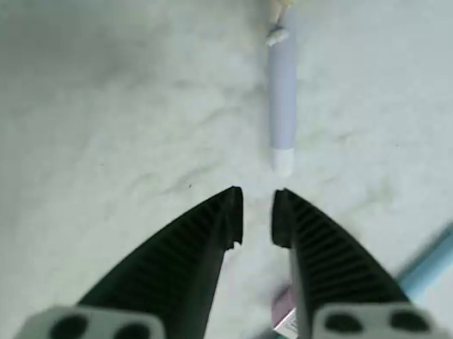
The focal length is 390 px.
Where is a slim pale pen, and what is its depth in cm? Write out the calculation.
Location: (281, 95)
Opposite edges: (268, 58), (297, 58)
Size in the image = 297 - 268 = 29 px
Actual size ≈ 1.4 cm
Depth = focal length · actual size / size in the image = 390 · 1.4 / 29 = 18.8 cm
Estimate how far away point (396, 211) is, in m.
0.215
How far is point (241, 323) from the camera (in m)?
0.237
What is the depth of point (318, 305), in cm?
7.9
